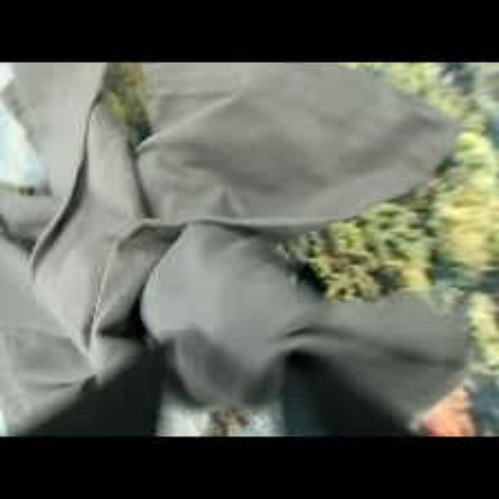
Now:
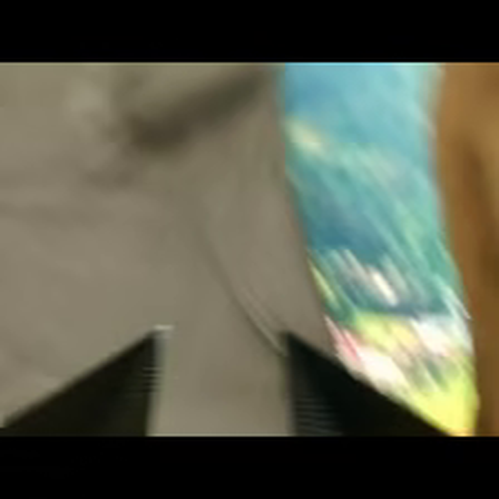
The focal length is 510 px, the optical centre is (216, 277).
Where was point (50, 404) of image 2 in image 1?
on the gripper
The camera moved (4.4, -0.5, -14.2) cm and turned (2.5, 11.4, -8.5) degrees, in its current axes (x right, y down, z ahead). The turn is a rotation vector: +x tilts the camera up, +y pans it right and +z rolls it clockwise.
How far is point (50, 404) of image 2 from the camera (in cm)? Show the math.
Same point in image 1: it moves with the camera, so can't triangulate
Depth ≈ 15.5 cm
